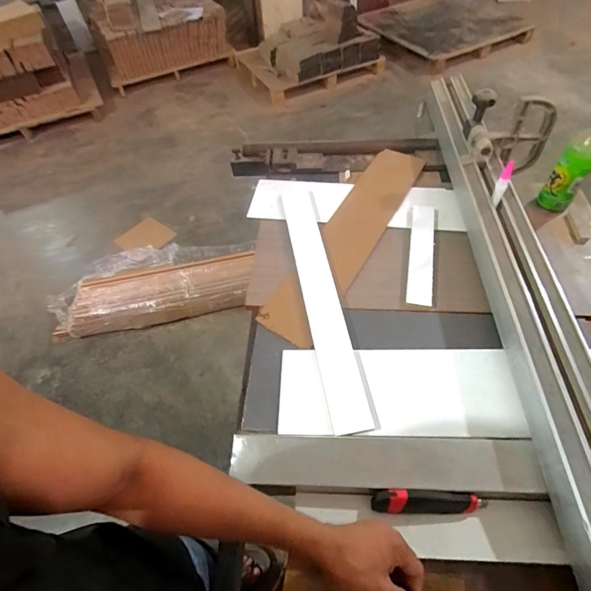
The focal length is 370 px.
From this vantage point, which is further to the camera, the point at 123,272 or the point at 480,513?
the point at 123,272

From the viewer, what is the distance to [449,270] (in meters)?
0.748

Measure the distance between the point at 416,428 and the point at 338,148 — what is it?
75.4 centimetres

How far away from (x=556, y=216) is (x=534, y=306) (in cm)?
36.5

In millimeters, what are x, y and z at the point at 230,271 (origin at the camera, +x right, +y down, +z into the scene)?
(-298, -110, 1678)

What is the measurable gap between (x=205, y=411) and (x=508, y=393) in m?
1.197

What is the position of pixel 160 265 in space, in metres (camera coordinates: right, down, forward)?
(-0.640, -0.141, 1.742)

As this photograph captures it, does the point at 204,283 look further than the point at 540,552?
Yes

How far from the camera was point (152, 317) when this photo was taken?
5.330 ft

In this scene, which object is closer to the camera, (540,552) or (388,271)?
(540,552)

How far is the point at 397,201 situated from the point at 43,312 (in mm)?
1678

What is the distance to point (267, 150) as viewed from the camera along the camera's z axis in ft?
3.307

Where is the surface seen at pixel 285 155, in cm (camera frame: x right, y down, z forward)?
(-2.7, -38.4, 100.7)

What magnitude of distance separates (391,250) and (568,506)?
517 millimetres

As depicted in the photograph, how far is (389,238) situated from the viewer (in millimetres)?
823

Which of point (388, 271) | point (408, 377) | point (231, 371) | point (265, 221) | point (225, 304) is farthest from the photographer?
point (225, 304)

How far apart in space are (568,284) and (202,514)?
76.0cm

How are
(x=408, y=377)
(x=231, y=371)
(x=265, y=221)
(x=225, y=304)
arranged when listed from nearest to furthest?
1. (x=408, y=377)
2. (x=265, y=221)
3. (x=231, y=371)
4. (x=225, y=304)

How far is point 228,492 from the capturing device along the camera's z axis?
38.0 cm

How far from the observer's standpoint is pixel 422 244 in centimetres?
78.5

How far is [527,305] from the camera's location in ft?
1.954

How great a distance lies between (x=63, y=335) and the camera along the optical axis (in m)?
1.645

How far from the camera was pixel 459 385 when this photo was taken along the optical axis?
1.973 feet
